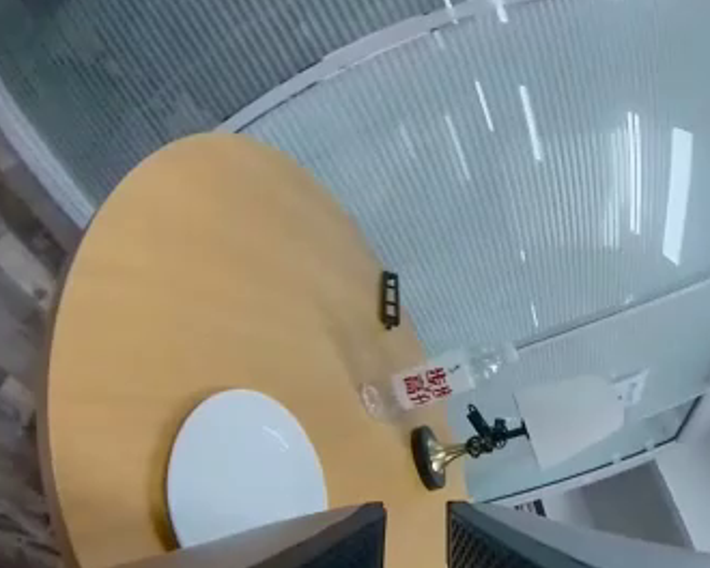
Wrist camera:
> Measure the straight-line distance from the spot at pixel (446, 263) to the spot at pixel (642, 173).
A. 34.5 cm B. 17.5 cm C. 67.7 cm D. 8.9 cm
C.
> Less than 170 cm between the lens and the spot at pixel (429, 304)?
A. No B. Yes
B.
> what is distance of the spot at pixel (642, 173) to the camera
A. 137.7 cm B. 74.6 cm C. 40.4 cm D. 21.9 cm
B.
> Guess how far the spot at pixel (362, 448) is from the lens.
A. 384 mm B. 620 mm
A.
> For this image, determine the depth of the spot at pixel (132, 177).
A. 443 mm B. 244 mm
B.
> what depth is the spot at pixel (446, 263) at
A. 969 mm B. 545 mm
A.
